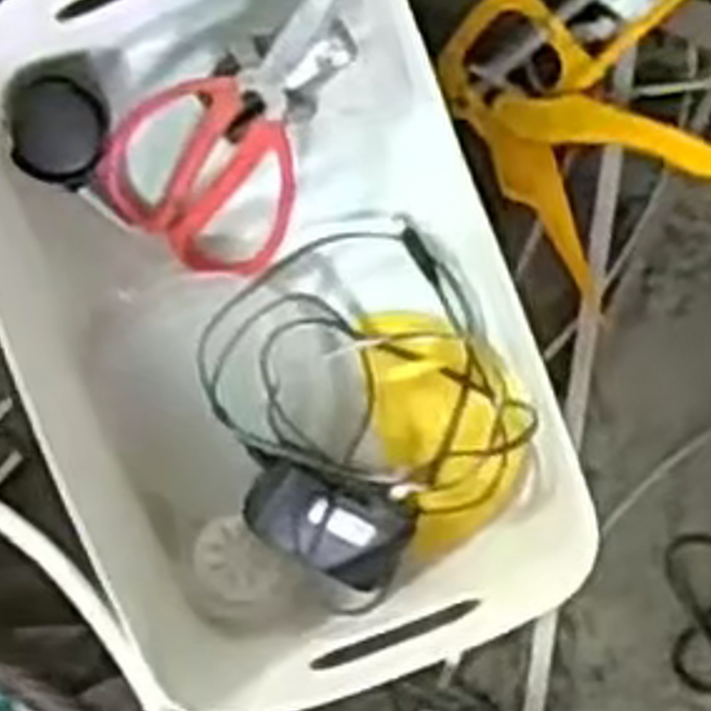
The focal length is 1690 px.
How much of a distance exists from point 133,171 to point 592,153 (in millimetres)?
211

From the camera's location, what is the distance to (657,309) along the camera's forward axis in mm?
796

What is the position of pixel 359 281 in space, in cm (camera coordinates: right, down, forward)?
(0.2, -3.4, 78.5)

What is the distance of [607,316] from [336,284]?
0.127 meters

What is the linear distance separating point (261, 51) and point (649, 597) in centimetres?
30.8

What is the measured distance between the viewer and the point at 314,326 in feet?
2.491

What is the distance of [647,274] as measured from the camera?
795 millimetres

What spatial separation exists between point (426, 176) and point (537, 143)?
52 mm

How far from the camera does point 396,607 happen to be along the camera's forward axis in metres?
0.728

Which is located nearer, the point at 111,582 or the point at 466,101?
the point at 111,582

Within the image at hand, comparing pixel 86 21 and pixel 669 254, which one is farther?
pixel 669 254

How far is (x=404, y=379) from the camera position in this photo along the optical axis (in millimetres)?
767

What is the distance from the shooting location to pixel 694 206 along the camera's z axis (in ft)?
2.607

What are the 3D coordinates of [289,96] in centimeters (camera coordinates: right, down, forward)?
(-2.9, -11.5, 75.0)

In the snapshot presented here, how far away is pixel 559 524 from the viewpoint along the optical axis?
2.297 ft

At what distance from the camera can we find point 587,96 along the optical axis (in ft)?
2.507

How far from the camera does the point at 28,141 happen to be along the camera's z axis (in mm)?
741

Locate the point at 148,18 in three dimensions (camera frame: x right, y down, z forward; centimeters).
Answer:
(-8.8, -14.4, 72.5)

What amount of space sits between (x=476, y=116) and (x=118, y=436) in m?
0.219

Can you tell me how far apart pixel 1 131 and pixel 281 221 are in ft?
0.418

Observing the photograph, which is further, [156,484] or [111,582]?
[156,484]
